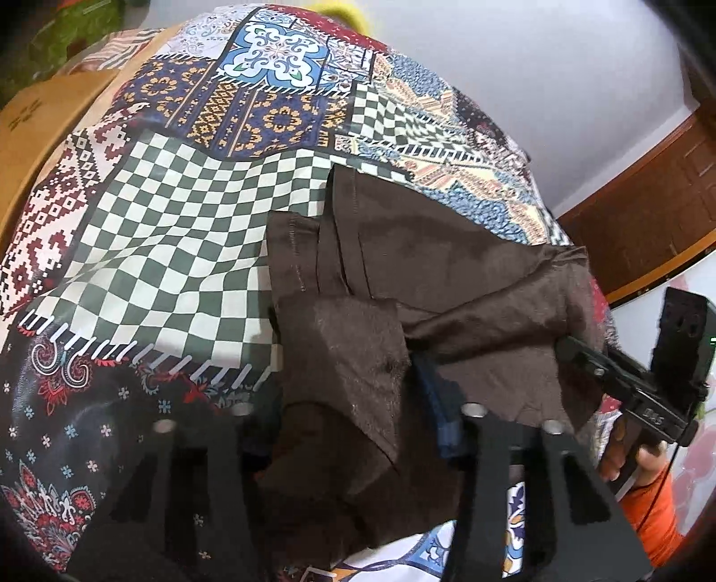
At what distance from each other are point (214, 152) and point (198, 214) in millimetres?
76

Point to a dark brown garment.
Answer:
[430,287]

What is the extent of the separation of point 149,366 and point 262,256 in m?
0.090

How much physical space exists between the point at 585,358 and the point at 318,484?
0.173 meters

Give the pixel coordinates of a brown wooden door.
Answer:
(649, 211)

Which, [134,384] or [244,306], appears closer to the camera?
[134,384]

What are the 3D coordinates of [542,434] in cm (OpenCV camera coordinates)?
(5.7, 4.5, 6.2)

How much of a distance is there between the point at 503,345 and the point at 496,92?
149.3 centimetres

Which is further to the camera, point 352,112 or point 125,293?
point 352,112

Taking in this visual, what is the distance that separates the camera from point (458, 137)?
345 mm

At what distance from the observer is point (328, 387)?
9.5 centimetres

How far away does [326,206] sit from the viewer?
0.175 metres

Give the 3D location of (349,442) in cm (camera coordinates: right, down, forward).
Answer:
(-0.4, 5.5, 8.8)

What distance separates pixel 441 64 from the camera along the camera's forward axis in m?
0.910

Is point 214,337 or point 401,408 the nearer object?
point 401,408

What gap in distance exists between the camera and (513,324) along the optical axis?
5.58 inches

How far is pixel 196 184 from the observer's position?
189 millimetres

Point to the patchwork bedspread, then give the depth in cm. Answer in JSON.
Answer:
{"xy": [179, 242], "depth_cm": 14.9}

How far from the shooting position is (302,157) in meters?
0.209

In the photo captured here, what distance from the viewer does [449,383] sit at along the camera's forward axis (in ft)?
0.318
